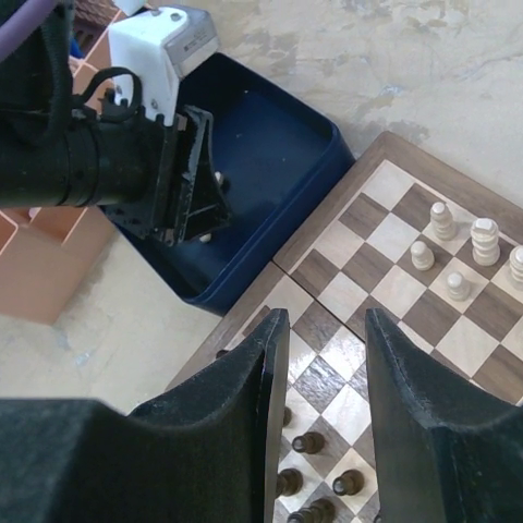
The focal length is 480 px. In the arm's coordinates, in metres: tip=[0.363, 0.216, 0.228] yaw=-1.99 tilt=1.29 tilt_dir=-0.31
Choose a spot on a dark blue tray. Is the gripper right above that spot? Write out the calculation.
Dark blue tray: pixel (282, 155)
Where the gripper would land: (435, 394)
Gap right in the image: about -0.124 m
Gap up in the image: about 0.223 m
Image right, in the arm's axes = (cos(yaw), sin(yaw)) = (cos(-1.99), sin(-1.99)) = (-0.407, -0.913)
Image up, in the arm's axes = (-sin(yaw), cos(yaw)) = (0.913, -0.407)
Move = gap right * image right + gap up * image up = -0.124 * (-0.407, -0.913) + 0.223 * (0.913, -0.407) = (0.254, 0.022) m
New position = tip + move = (0.363, 0.216) + (0.254, 0.022) = (0.617, 0.238) m
Length of the move = sqrt(0.254^2 + 0.022^2) = 0.255 m
Lined up (within 0.02 m)? 0.255 >= 0.02, so no
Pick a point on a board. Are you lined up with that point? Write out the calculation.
Board: pixel (340, 272)
Where the gripper would land: (435, 394)
Gap right in the image: about -0.061 m
Gap up in the image: about 0.090 m
Image right, in the arm's axes = (cos(yaw), sin(yaw)) = (cos(-1.99), sin(-1.99)) = (-0.407, -0.913)
Image up, in the arm's axes = (-sin(yaw), cos(yaw)) = (0.913, -0.407)
Move = gap right * image right + gap up * image up = -0.061 * (-0.407, -0.913) + 0.090 * (0.913, -0.407) = (0.107, 0.019) m
New position = tip + move = (0.363, 0.216) + (0.107, 0.019) = (0.470, 0.235) m
Length of the move = sqrt(0.107^2 + 0.019^2) = 0.109 m
Lined up (within 0.02 m)? 0.109 >= 0.02, so no
